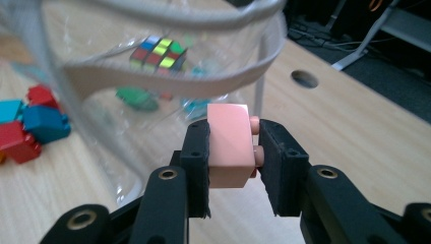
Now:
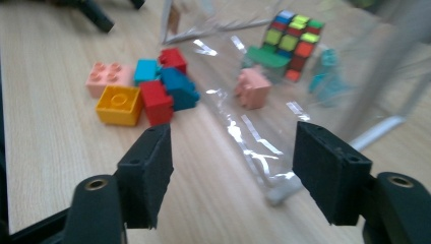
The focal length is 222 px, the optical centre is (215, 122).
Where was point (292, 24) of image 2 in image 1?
[155, 50]
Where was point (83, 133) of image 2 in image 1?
out of view
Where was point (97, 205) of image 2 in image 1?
on the gripper
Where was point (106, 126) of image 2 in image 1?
out of view
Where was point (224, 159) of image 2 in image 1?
[87, 182]
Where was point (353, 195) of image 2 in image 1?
on the gripper
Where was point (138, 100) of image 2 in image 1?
out of view
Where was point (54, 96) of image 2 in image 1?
out of view
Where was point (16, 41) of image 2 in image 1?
out of view
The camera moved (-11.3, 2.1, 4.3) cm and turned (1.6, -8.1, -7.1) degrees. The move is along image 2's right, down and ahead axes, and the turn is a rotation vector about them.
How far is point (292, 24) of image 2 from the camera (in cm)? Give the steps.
In image 1: (155, 50)
Lens distortion: small
Corrected for the turn = (155, 50) rotated by (-1.6, 8.1, 7.1) degrees = (197, 54)
Shift in x = 197 - 292 = -95 px
Pixels from centre = 197 - 215 = -18 px
Depth = (focal length * move right - pixels from centre * move ahead) / shift = (222 * (-11.3) - (-18) * 4.3) / (-95) = (-2508.6 - (-77.4)) / (-95) = -2431.2 / (-95) = 25.6 cm
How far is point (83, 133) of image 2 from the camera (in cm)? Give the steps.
In image 1: out of view, so can't triangulate
Depth ~ 19.9 cm
